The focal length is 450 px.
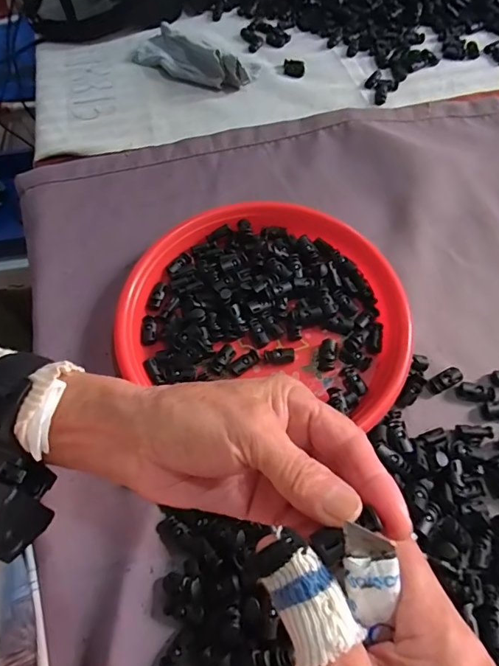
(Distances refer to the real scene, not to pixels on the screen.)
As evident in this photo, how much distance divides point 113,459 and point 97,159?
432 mm

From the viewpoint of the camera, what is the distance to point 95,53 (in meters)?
0.631

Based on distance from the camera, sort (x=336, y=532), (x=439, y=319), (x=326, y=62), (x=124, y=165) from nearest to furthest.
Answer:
(x=336, y=532), (x=439, y=319), (x=124, y=165), (x=326, y=62)

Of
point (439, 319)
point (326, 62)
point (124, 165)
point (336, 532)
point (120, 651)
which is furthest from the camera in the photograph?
point (326, 62)

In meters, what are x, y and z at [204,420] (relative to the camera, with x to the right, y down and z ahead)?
(-0.019, 0.037, 0.191)

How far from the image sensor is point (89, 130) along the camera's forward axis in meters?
0.554

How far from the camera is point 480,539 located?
13.35 inches

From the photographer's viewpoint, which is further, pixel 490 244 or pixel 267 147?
pixel 267 147

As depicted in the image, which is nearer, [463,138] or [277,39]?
[463,138]

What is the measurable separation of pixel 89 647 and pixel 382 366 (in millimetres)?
304

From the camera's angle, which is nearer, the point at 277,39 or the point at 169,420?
the point at 169,420

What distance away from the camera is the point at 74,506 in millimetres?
357

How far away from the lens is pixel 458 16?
630mm

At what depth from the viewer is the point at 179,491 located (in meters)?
0.210

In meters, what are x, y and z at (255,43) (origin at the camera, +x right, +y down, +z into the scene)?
(0.008, -0.417, 0.619)

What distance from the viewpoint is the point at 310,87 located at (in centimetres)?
57.6

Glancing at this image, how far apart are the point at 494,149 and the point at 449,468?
0.381 m

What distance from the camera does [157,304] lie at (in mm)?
428

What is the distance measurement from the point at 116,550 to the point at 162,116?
0.494 metres

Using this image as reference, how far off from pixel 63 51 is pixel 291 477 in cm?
71.8

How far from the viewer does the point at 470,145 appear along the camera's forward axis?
519 mm

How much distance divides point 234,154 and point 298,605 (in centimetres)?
47.7

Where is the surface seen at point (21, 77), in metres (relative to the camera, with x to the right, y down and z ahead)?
(-0.499, -0.558, 0.918)
